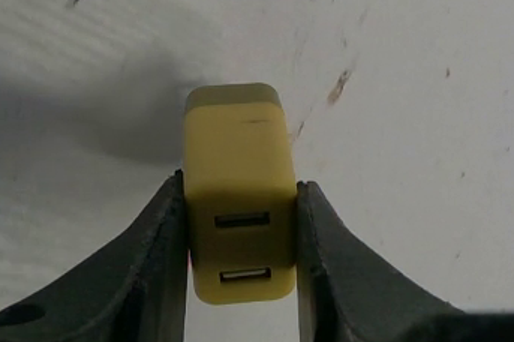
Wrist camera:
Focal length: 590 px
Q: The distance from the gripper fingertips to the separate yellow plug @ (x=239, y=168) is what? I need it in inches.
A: My estimate: 0.7 in.
